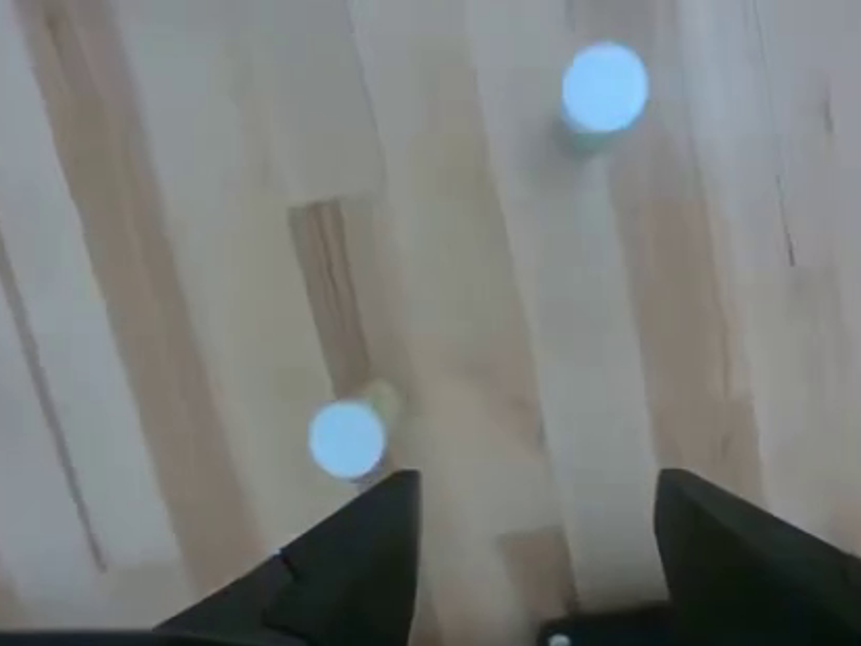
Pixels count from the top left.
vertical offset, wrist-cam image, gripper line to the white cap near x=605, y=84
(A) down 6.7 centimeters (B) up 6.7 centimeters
B
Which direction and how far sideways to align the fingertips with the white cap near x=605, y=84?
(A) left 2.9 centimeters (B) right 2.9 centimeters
B
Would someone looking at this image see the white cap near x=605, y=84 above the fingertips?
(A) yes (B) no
A
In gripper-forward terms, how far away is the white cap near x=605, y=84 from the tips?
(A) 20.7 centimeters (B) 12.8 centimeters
B
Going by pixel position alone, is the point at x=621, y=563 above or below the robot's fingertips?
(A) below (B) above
A
